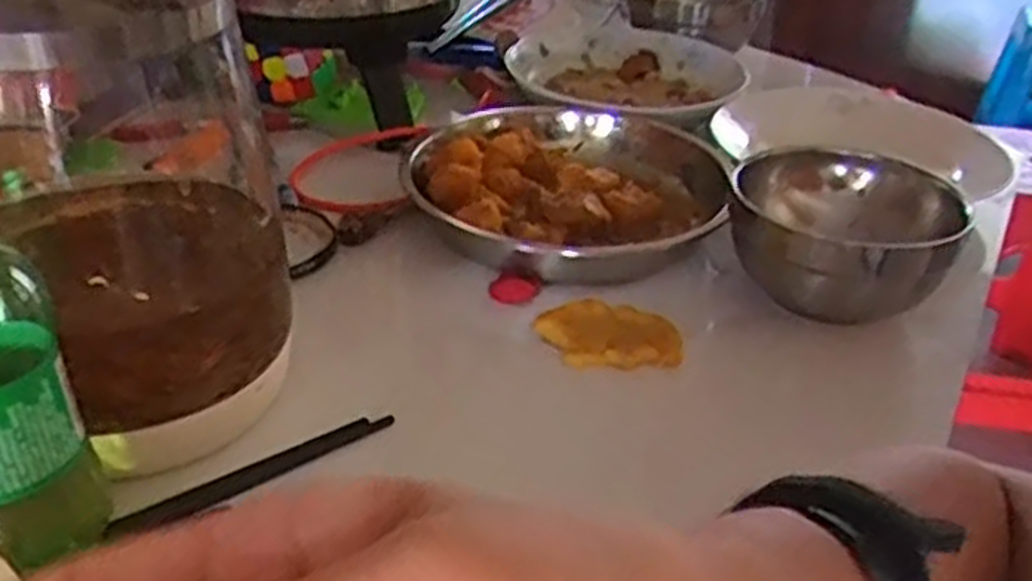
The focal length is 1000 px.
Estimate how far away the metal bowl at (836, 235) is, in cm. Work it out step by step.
Edges: (730, 233), (971, 233)
Physical size ≈ 13.5 cm
Size in the image = 971 - 730 = 241 px
Depth = focal length * physical size / size in the image = 1000 * 13.5 / 241 = 56.0 cm
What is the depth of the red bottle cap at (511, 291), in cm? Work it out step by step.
Edges: (490, 283), (536, 296)
Physical size ≈ 2.7 cm
Size in the image = sqrt((536 - 490)^2 + (296 - 283)^2) = 48 px
Depth = focal length * physical size / size in the image = 1000 * 2.7 / 48 = 56.2 cm
